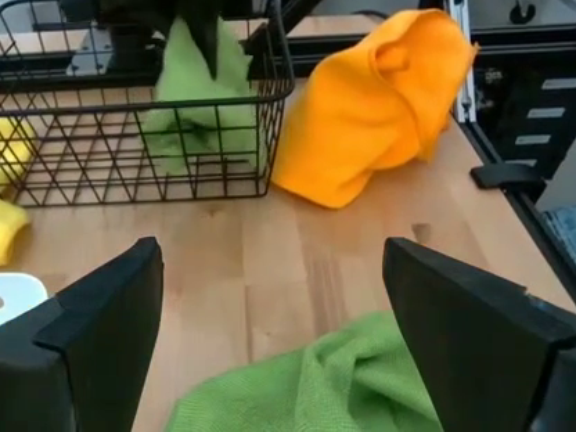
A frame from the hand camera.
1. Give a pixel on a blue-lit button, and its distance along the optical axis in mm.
Not in this picture
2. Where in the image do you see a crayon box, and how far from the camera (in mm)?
Crayon box not visible
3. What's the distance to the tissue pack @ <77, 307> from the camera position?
Not visible
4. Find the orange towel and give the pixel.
<373, 108>
